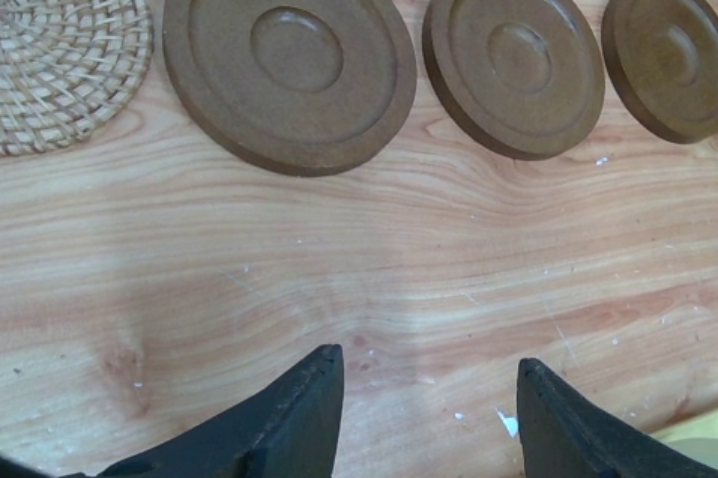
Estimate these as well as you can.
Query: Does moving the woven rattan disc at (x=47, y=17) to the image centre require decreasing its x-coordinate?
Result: No
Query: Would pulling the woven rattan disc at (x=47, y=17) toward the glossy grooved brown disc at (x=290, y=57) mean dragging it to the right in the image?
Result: Yes
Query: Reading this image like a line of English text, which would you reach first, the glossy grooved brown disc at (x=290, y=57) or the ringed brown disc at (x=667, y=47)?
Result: The glossy grooved brown disc
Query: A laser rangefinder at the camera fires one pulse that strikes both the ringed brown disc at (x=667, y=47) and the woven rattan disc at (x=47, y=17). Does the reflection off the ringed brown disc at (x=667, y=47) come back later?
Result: Yes
